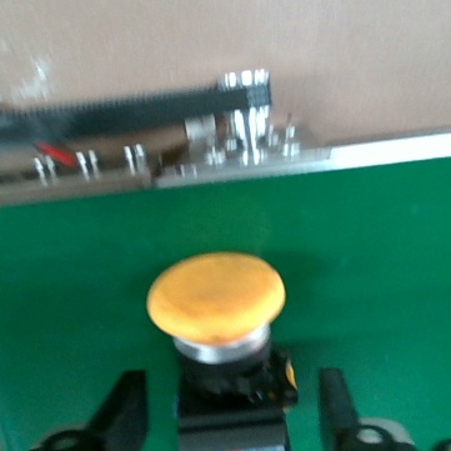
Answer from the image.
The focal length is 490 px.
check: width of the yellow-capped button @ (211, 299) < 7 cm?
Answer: yep
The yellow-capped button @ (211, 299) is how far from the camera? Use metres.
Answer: Around 0.144 m.
